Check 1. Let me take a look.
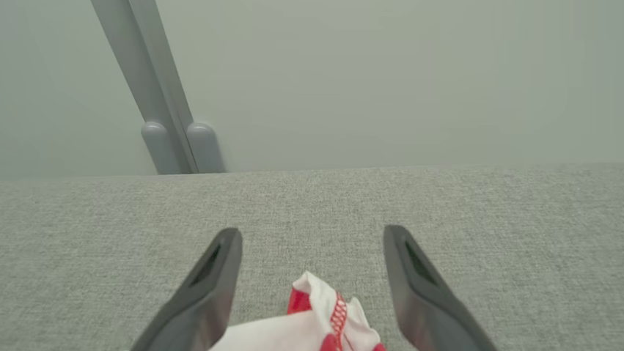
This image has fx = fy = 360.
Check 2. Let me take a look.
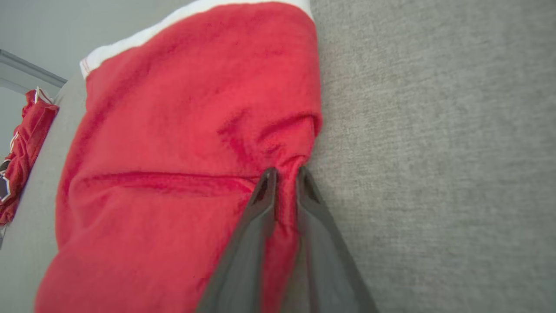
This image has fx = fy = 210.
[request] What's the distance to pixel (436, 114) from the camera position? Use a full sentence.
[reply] Seen from the camera, pixel (436, 114) lies at a depth of 89 mm.
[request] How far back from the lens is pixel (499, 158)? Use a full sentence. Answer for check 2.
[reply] The range from the camera to pixel (499, 158) is 77 mm.
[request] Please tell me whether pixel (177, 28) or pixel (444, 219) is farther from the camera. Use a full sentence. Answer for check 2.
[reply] Ranking pixel (177, 28) and pixel (444, 219) by depth, the farther comes out as pixel (177, 28).
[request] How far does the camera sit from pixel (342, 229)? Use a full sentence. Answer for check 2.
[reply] Measured from the camera, pixel (342, 229) is 93 mm away.
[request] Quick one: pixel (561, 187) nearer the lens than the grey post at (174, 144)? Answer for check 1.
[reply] yes
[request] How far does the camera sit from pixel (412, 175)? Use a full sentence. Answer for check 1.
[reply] The camera sees pixel (412, 175) at a depth of 244 mm.
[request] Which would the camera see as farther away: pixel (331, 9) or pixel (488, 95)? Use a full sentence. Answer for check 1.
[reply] Between pixel (331, 9) and pixel (488, 95), the one lying at greater depth is pixel (488, 95).
